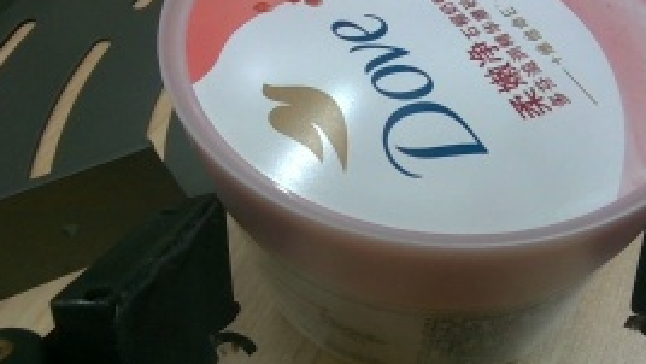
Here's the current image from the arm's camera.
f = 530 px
Relative to the camera, the rack @ (20, 218) sits at a depth of 14.6 centimeters.
The photo places the tub @ (442, 100) at a depth of 7.4 centimeters.
Comparing how far the spot at pixel (174, 326) and the spot at pixel (517, 336) are from the camera, the nearer is the spot at pixel (174, 326).
Seen from the camera, the spot at pixel (85, 102) lies at a depth of 21.4 centimeters.
The spot at pixel (492, 288) has a depth from the camera of 7.2 centimeters.
As far as I can tell, the spot at pixel (548, 22) is 7.9 centimeters from the camera.
From the camera's viewpoint, the farther of the spot at pixel (6, 312) and the spot at pixel (367, 32) is the spot at pixel (6, 312).
